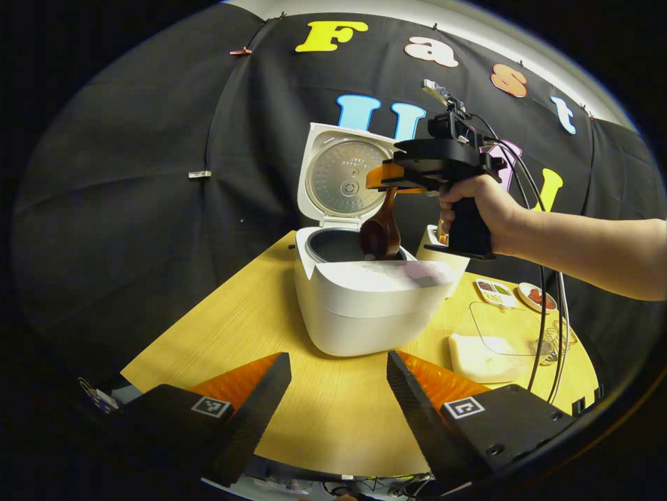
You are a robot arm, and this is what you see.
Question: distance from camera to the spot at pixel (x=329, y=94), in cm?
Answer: Approx. 66.0 cm

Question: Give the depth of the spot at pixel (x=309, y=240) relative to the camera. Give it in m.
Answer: Approx. 0.441 m

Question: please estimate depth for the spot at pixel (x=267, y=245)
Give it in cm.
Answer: Approx. 94.5 cm

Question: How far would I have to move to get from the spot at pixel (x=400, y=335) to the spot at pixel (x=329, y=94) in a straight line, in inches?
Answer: Approx. 35.9 in

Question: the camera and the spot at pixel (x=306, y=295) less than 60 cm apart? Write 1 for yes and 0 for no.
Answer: 1

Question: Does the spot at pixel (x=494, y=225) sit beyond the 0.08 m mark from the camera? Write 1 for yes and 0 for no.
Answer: 1

